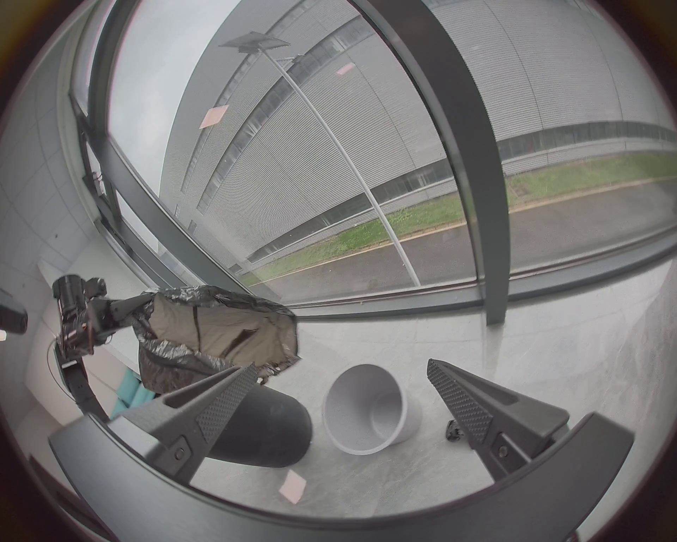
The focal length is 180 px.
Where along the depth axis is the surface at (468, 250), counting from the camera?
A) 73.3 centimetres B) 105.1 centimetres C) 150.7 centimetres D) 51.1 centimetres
D)
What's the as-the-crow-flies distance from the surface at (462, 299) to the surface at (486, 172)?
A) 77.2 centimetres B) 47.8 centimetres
B)
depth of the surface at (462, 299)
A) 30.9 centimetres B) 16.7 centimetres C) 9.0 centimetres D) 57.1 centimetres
D)
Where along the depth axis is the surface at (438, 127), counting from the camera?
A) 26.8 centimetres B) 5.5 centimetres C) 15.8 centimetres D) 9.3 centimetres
A)
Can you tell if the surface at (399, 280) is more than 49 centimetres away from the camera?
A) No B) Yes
B)
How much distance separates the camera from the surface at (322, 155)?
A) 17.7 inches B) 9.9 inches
A)
